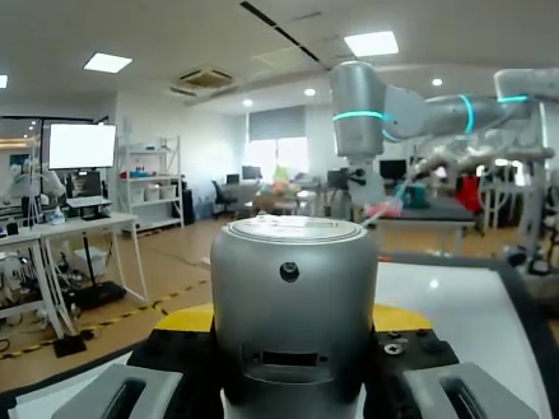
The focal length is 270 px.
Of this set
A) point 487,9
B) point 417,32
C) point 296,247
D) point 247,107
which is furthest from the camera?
point 247,107

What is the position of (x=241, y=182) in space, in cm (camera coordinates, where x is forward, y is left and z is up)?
(581.2, 83.3, 57.4)

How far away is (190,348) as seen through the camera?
0.242ft

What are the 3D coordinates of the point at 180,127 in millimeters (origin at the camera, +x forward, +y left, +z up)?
(5101, 2062, 1636)

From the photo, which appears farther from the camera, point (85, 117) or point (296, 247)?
point (85, 117)

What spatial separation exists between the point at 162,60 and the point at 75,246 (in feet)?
9.56

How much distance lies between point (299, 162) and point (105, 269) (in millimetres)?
4012

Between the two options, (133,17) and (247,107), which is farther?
(247,107)

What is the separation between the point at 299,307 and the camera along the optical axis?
0.224 feet

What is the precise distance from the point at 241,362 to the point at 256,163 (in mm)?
5777

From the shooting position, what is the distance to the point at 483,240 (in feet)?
9.57

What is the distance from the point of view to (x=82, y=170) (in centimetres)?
178.1

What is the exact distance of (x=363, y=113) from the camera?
45.8 centimetres

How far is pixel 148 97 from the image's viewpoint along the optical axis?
4.43m

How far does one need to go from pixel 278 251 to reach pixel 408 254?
0.85 metres

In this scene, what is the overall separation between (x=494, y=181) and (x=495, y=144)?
139.31 inches

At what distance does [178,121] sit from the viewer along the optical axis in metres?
5.06

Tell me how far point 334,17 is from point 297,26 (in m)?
0.43

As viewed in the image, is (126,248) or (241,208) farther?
(241,208)

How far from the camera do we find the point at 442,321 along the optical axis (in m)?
0.40

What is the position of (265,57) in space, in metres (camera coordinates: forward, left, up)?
(3.325, 0.223, 2.095)

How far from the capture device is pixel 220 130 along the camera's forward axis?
5.83m

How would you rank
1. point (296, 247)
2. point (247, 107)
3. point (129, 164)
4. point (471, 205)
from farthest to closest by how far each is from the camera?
point (247, 107) > point (129, 164) > point (471, 205) > point (296, 247)
